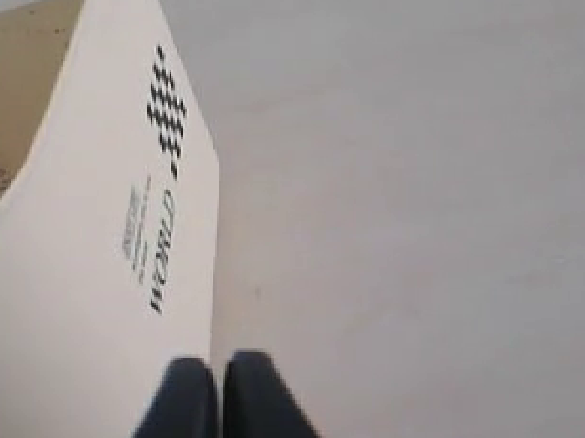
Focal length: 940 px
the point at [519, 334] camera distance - 12 in
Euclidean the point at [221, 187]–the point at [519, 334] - 6 in
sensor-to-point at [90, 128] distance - 10 in
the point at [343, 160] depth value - 16 in
